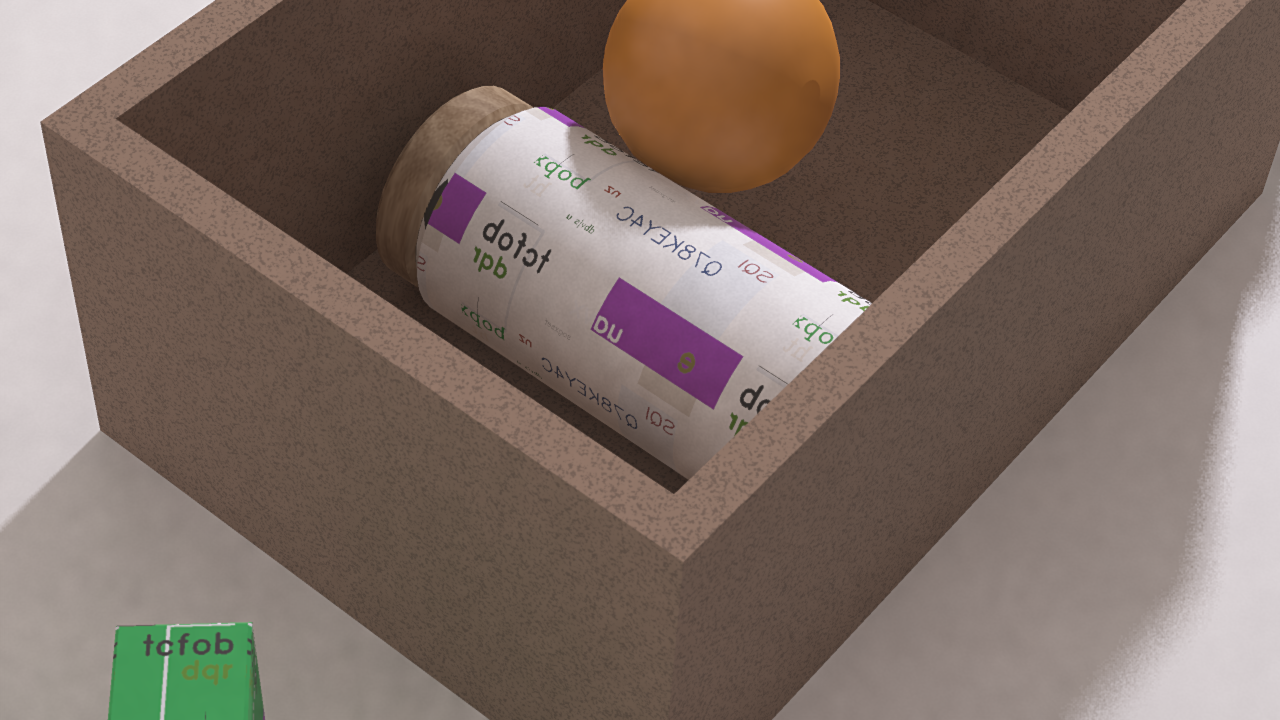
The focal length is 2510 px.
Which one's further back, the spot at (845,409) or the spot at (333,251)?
Of the spot at (845,409) and the spot at (333,251), the one farther from the camera is the spot at (333,251).
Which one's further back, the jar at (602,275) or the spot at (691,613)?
Of the jar at (602,275) and the spot at (691,613), the one farther from the camera is the jar at (602,275).
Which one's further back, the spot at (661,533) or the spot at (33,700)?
Of the spot at (661,533) and the spot at (33,700), the one farther from the camera is the spot at (33,700).
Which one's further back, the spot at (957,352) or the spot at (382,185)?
Of the spot at (957,352) and the spot at (382,185), the one farther from the camera is the spot at (382,185).
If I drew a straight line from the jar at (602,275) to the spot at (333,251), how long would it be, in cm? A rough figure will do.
The straight-line distance between the jar at (602,275) and the spot at (333,251) is 10 cm.
